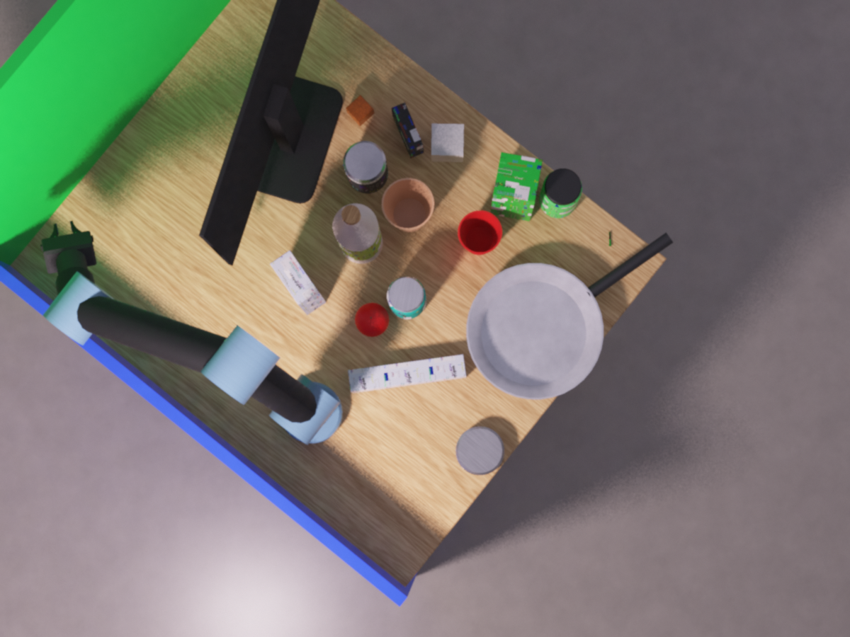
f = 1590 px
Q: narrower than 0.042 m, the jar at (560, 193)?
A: nope
